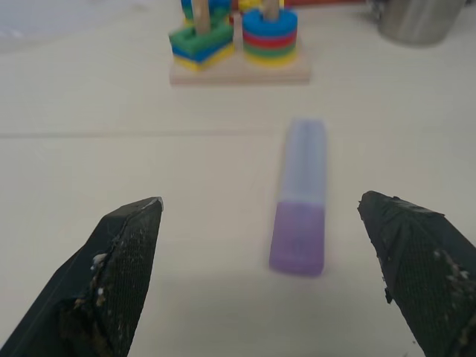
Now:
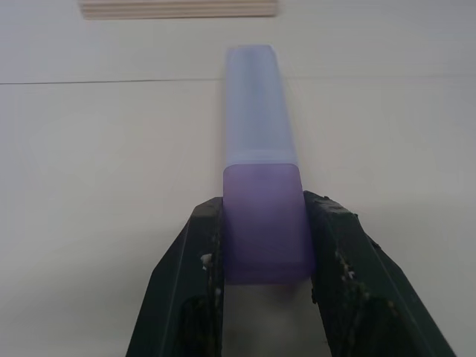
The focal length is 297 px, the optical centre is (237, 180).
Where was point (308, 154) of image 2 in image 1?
[334, 187]
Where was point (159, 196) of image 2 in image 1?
[233, 212]
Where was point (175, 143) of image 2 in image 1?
[242, 176]
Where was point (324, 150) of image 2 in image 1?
[346, 185]
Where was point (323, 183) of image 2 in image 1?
[344, 208]
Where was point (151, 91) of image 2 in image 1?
[223, 138]
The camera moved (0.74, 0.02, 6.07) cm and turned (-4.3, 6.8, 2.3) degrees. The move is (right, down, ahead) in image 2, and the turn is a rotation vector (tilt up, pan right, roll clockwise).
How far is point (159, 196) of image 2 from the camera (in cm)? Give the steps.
Same point in image 1: (233, 212)
Lens distortion: small
With the camera's turn undone = (233, 212) rotated by (4.3, -6.8, -2.3) degrees = (198, 191)
Disparity in x = 198 - 159 = 39 px
Pixels from centre = 198 - 237 = -39 px
Depth = (focal length * move right - pixels from centre * move ahead) / disparity = (297 * 0.74 - (-39) * 6.07) / 39 = (219.78 - (-236.73)) / 39 = 456.51 / 39 = 11.7 cm
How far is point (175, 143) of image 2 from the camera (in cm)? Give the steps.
Same point in image 1: (242, 176)
Lens distortion: small
With the camera's turn undone = (242, 176) rotated by (4.3, -6.8, -2.3) degrees = (206, 154)
Disparity in x = 206 - 175 = 31 px
Pixels from centre = 206 - 237 = -31 px
Depth = (focal length * move right - pixels from centre * move ahead) / disparity = (297 * 0.74 - (-31) * 6.07) / 31 = (219.78 - (-188.17)) / 31 = 407.95 / 31 = 13.2 cm
